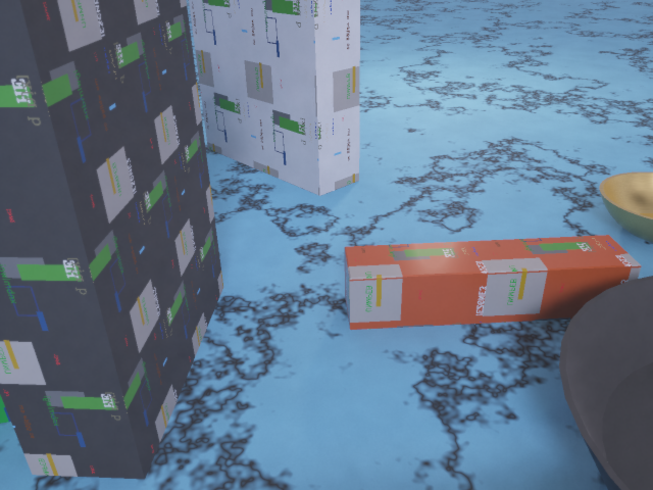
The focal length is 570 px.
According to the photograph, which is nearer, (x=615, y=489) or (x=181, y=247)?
(x=615, y=489)

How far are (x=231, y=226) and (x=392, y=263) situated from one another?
19.4 cm

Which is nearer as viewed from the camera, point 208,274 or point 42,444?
point 42,444

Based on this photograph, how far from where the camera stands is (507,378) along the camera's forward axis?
32.7 cm

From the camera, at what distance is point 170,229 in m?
0.30

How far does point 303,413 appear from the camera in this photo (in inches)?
12.05

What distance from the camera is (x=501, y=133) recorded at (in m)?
0.72

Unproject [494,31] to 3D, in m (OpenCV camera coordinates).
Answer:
(0.433, -0.551, 1.459)

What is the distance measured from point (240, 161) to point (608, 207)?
1.258 ft

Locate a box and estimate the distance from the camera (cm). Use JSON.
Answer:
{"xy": [480, 280], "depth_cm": 35.5}

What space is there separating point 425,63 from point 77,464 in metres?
1.01

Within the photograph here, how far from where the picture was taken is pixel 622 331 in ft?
1.06

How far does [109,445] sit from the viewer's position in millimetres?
261

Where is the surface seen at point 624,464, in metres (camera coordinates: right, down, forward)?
(0.141, 0.104, 0.267)

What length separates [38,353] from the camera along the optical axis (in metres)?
0.24

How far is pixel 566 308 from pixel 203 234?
241 mm

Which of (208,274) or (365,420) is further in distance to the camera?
(208,274)

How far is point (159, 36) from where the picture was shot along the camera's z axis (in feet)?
0.93
